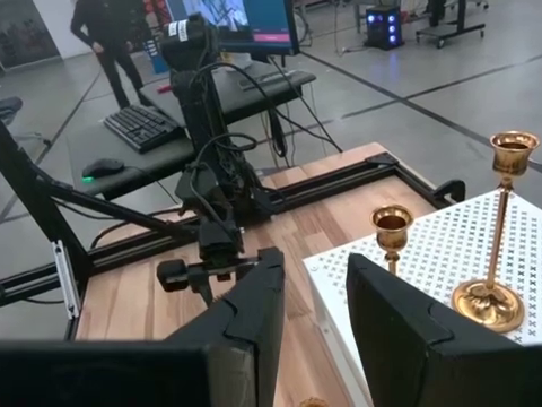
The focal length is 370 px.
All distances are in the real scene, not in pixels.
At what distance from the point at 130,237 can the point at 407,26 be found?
18.092 feet

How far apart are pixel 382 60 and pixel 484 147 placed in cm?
240.8

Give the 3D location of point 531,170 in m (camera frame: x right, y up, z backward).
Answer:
(1.599, 0.205, -2.180)

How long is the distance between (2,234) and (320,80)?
3.489m

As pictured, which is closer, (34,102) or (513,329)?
(513,329)

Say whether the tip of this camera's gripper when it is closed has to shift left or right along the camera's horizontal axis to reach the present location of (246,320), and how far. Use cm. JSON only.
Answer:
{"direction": "left", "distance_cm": 1.8}

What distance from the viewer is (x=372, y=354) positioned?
0.081 m

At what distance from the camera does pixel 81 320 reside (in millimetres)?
696

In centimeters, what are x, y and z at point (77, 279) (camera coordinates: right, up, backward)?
(-40.3, -15.9, -77.0)

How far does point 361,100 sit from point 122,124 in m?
2.808

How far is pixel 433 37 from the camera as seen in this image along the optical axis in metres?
4.744

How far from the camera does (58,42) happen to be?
5583mm

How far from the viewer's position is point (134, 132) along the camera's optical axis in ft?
4.076

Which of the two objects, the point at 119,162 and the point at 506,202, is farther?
the point at 119,162

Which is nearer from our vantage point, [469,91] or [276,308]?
[276,308]

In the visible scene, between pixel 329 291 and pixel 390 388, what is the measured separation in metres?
0.381

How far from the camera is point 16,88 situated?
18.058 feet

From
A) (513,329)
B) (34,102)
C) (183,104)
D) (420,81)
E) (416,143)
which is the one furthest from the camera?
(34,102)

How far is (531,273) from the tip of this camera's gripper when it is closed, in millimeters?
409

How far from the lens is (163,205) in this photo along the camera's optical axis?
101.6 centimetres

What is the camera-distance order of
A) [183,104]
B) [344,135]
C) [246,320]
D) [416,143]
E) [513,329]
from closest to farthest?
[246,320], [513,329], [183,104], [416,143], [344,135]

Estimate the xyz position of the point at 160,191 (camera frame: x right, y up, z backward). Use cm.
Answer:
(-32.0, 3.4, -107.6)

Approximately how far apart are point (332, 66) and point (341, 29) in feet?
5.213

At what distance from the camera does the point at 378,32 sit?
4.824m

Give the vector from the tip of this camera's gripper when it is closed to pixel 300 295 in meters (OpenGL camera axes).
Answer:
(0.038, -0.139, -0.520)

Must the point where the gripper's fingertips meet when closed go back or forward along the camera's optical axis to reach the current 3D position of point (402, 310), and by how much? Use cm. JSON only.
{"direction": "back", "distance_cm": 4.1}

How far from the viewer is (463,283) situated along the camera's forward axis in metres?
0.404
